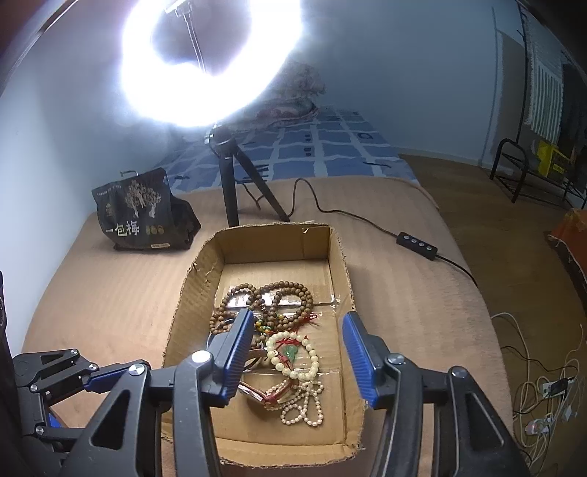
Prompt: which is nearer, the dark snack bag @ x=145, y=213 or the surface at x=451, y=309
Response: surface at x=451, y=309

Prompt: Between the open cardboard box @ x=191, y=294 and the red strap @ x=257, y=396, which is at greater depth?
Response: open cardboard box

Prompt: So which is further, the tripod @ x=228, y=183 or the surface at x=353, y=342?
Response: tripod @ x=228, y=183

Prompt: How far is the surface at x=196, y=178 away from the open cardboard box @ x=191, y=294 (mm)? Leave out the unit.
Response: 491

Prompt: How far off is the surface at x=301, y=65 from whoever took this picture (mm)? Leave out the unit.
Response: 741

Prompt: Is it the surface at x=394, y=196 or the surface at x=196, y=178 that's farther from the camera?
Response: surface at x=196, y=178

